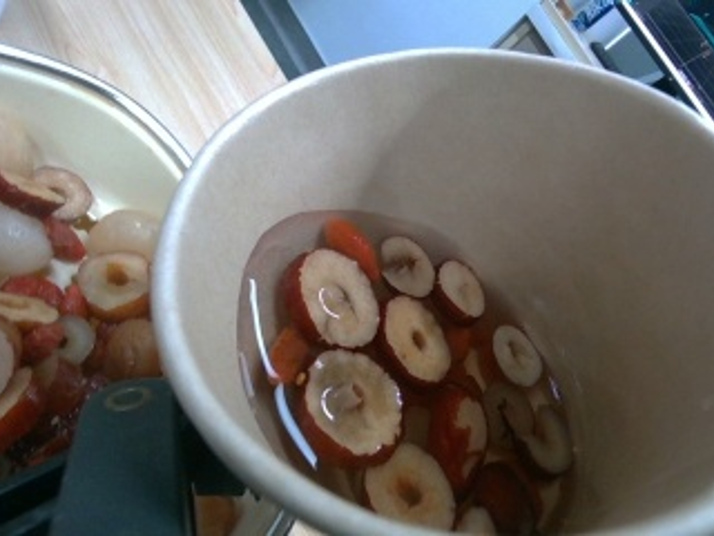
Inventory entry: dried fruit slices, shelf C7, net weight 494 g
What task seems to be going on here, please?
It looks like a fruit mixture in liquid is being served from a pot into a paper cup.
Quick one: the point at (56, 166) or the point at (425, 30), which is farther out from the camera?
The point at (425, 30)
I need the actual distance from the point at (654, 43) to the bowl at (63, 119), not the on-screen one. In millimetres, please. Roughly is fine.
Roughly 1833 mm
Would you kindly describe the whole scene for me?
A pale paper cup holds ring-like slices of red-skinned fruit and small orange-red pieces in a clear, brownish liquid. To its left is a cream-coloured pot-like container with similar fruit and some pale, translucent round pieces, with a dark handle-like part in front. Behind them is a light wood-grain surface.
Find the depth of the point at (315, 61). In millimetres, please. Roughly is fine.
Roughly 1736 mm
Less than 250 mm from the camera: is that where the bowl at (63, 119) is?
Yes
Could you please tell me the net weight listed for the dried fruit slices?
The listed net weight is 494 g.
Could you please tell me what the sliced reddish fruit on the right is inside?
A pale paper cup or tub
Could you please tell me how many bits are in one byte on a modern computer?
Eight bits
